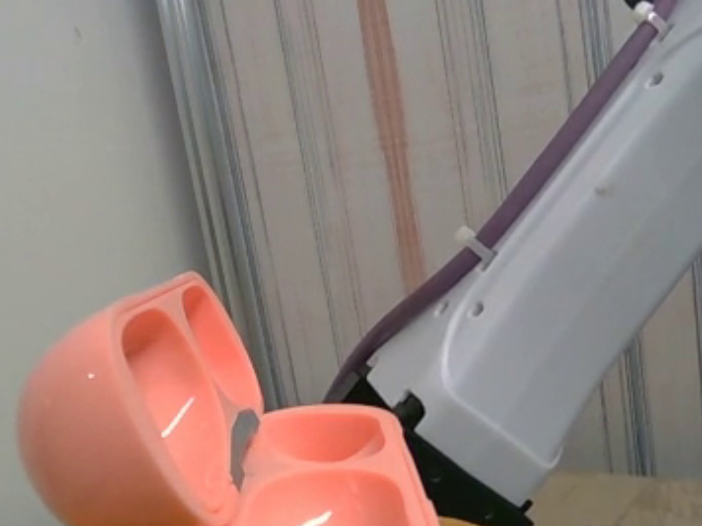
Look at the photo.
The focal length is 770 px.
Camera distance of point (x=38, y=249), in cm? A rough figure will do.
roughly 82 cm
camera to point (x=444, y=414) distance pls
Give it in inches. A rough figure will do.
roughly 9 in
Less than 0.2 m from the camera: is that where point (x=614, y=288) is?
no
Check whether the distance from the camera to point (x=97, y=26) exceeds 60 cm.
yes
